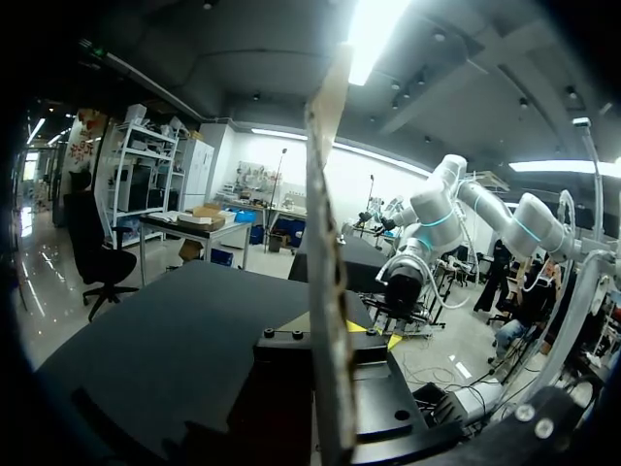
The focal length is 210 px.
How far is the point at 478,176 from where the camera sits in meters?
3.249

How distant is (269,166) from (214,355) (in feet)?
15.661

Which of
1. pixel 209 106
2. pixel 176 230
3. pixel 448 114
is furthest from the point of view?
pixel 209 106

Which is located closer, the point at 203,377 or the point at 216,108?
the point at 203,377

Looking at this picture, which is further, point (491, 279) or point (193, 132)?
point (193, 132)

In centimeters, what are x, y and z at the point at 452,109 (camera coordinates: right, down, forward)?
(230.5, -227.1, 243.0)

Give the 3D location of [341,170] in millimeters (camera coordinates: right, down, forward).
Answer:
(503, -1640, 4597)

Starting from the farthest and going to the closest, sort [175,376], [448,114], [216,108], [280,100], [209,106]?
[280,100] → [216,108] → [209,106] → [448,114] → [175,376]

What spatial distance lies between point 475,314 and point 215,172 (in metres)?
5.728

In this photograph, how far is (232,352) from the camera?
337 millimetres

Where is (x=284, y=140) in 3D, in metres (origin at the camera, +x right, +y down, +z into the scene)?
(-0.849, -2.432, 4.509)

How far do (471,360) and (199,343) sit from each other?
7.314ft

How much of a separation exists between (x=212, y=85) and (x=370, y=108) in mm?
3299

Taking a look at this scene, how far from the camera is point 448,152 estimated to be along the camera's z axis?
13.782 ft

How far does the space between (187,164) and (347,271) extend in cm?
342.9

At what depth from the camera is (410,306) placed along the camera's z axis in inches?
14.47

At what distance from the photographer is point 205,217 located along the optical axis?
1262mm

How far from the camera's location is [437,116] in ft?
9.555

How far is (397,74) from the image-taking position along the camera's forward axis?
2134 millimetres

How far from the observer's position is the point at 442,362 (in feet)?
4.381

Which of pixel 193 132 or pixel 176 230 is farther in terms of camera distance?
pixel 193 132

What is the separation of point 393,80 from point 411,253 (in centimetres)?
328.6

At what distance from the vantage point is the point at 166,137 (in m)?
2.161
